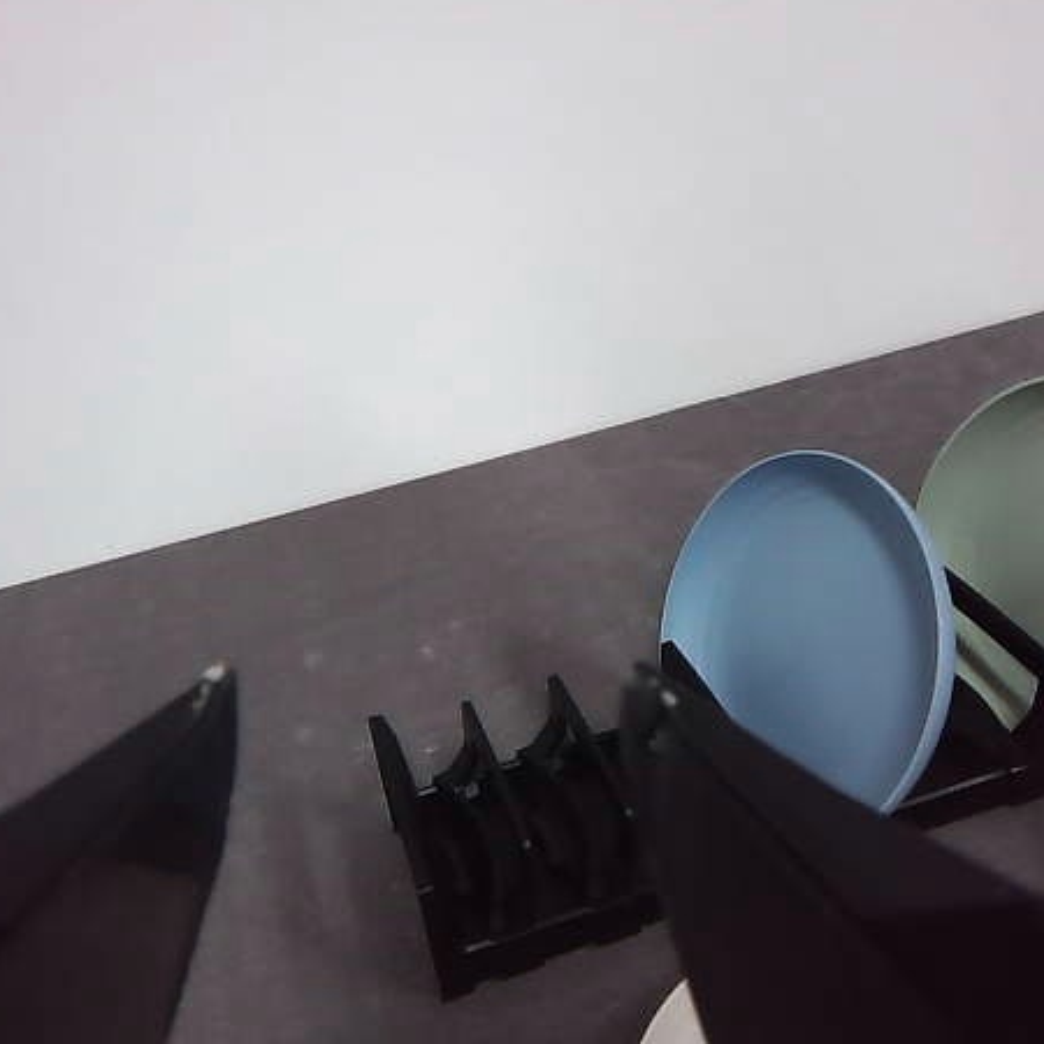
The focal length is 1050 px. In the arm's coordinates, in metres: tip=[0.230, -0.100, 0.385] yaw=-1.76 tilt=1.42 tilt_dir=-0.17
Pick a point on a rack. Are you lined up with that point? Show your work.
Rack: pixel (509, 859)
Spot straight below the gripper: below the picture
Error right in the picture ≈ -0.004 m
Error up in the picture ≈ 0.280 m
Picture right, in the arm's axes = (cos(yaw), sin(yaw)) = (cos(-1.76), sin(-1.76)) = (-0.188, -0.982)
Picture up, in the arm's axes = (-sin(yaw), cos(yaw)) = (0.982, -0.188)
Move = error right * picture right + error up * picture up = -0.004 * (-0.188, -0.982) + 0.280 * (0.982, -0.188) = (0.276, -0.049) m
Target = tip + move = (0.230, -0.100) + (0.276, -0.049) = (0.506, -0.149) m
Length of the move = sqrt(0.276^2 + (-0.049)^2) = 0.280 m
Lined up (within 0.02 m)? 0.280 >= 0.02, so no
